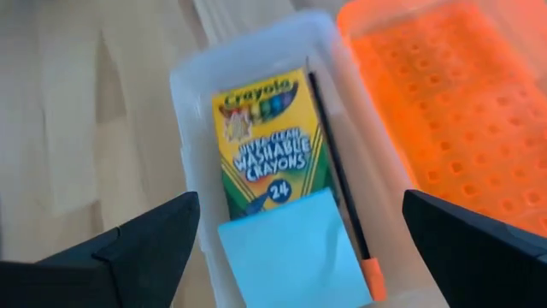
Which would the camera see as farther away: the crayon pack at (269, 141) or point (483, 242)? the crayon pack at (269, 141)
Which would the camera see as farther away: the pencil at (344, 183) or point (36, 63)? point (36, 63)
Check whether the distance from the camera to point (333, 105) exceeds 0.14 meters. yes
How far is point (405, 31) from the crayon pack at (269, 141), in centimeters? 15.2 centimeters
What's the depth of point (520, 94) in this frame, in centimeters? 19.8 centimeters
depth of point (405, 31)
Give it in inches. 9.0 inches
